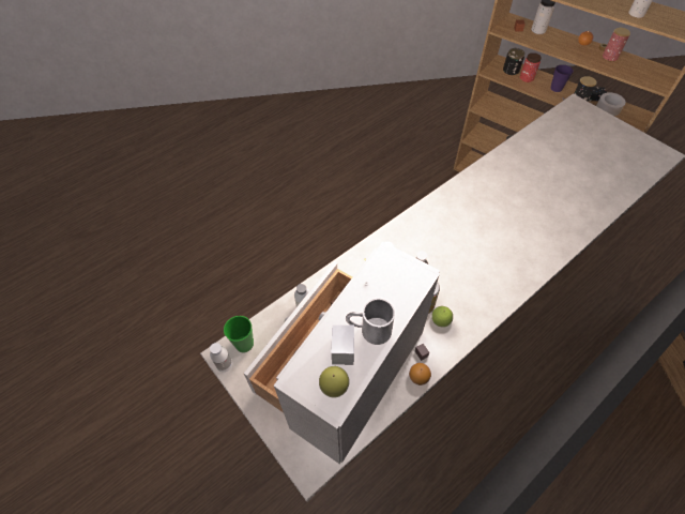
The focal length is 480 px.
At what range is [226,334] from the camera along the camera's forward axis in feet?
4.338

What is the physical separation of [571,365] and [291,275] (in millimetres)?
1434

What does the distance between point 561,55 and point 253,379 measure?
1.931 meters

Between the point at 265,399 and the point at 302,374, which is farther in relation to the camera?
the point at 265,399

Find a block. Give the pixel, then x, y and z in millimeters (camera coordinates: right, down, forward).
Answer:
(343, 345), at (1, 182, 984)

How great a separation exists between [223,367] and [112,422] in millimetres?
1117

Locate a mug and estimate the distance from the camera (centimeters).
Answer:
[377,316], 107.8 centimeters

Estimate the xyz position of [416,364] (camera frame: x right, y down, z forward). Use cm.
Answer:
(20.5, 29.6, 131.6)

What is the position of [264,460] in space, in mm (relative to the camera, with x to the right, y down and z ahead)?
(-327, 859, 2015)

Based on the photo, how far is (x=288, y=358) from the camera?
1.365 meters

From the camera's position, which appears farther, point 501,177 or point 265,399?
point 501,177

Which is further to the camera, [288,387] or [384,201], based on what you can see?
[384,201]

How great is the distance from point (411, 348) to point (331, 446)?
381mm

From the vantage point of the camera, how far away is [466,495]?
76.07 inches

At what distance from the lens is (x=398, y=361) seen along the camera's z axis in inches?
49.21

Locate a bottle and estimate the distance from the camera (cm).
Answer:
[221, 358], 129.4 cm

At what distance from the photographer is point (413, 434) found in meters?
2.071

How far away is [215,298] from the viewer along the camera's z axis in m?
2.470

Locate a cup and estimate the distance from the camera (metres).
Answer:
(240, 331), 1.398 metres

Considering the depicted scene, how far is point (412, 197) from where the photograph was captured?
285.0 cm

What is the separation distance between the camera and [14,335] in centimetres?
236.0
